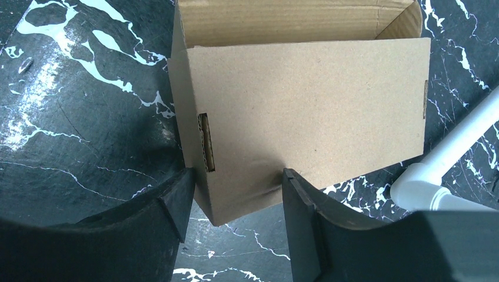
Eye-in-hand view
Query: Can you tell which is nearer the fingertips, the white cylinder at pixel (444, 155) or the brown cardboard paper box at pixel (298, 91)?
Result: brown cardboard paper box
